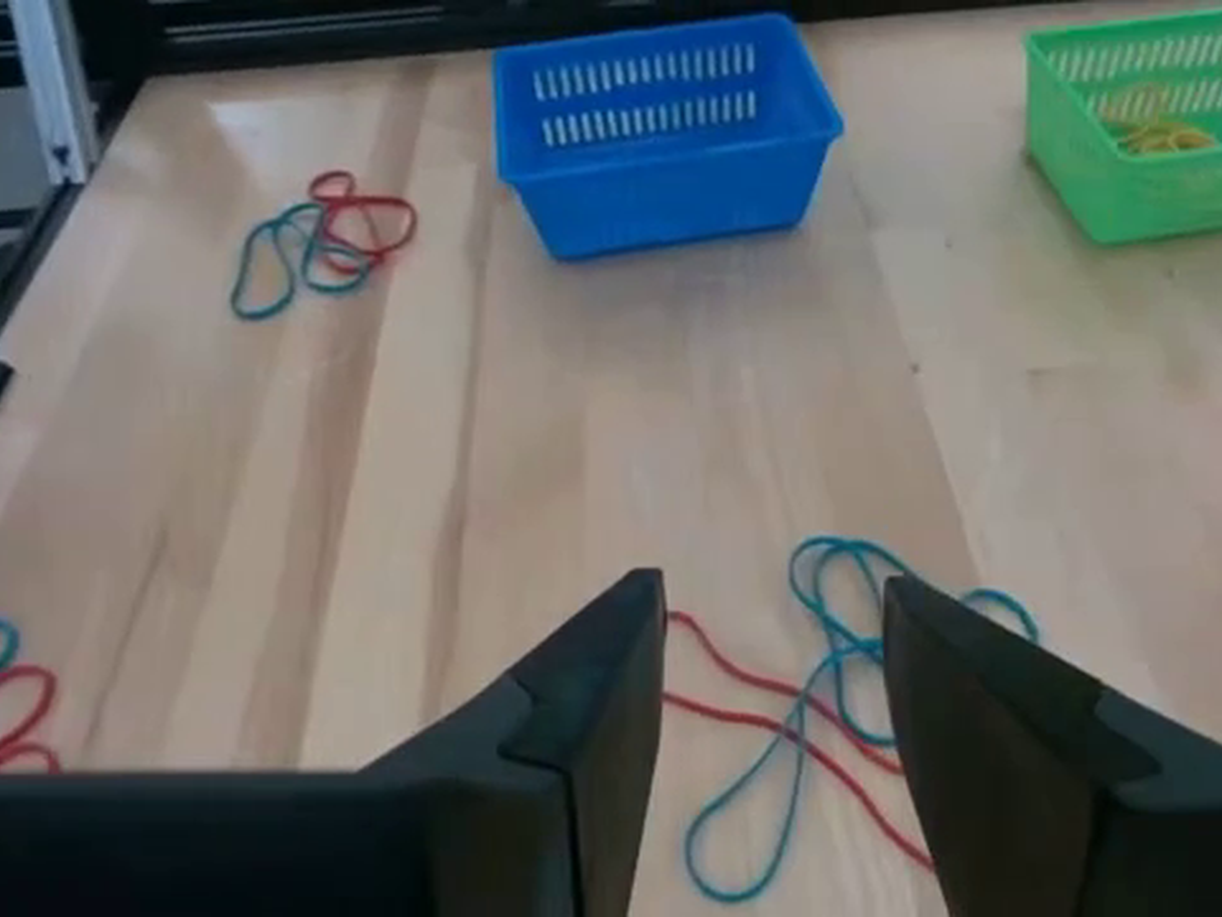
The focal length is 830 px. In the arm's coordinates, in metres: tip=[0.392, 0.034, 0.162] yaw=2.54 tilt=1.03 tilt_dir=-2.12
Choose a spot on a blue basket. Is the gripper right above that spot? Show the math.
Blue basket: pixel (668, 126)
Spot straight below the gripper: (791, 876)
Gap right in the picture ~ -0.045 m
Gap up in the picture ~ 0.371 m
Picture right, in the arm's axes = (cos(yaw), sin(yaw)) = (cos(2.54), sin(2.54)) = (-0.824, 0.566)
Picture up, in the arm's axes = (-sin(yaw), cos(yaw)) = (-0.566, -0.824)
Move = gap right * picture right + gap up * picture up = -0.045 * (-0.824, 0.566) + 0.371 * (-0.566, -0.824) = (-0.173, -0.331) m
New position = tip + move = (0.392, 0.034) + (-0.173, -0.331) = (0.219, -0.297) m
Length of the move = sqrt((-0.173)**2 + (-0.331)**2) = 0.373 m
Lined up (within 0.02 m)? 0.373 >= 0.02, so no
